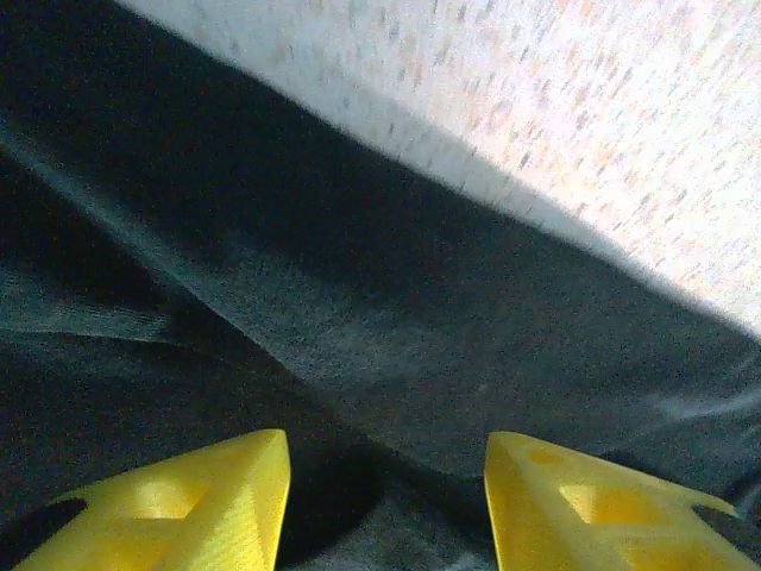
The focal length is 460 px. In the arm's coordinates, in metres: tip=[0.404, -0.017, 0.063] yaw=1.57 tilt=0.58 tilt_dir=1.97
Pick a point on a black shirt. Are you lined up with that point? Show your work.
Black shirt: at (358, 334)
Going straight down, the gripper lands at: (305, 371)
Offset right in the image ≈ 0.016 m
Offset up in the image ≈ 0.008 m
Image right, in the arm's axes = (cos(yaw), sin(yaw)) = (cos(1.57), sin(1.57)) = (0.001, 1.000)
Image up, in the arm's axes = (-sin(yaw), cos(yaw)) = (-1.000, 0.001)
Move = offset right · image right + offset up · image up = 0.016 · (0.001, 1.000) + 0.008 · (-1.000, 0.001) = (-0.008, 0.016) m
Goal = tip + move = (0.404, -0.017) + (-0.008, 0.016) = (0.396, -0.001) m
Length of the move = √((-0.008)² + 0.016²) = 0.018 m
Lined up (within 0.02 m)? 0.018 < 0.02, so yes
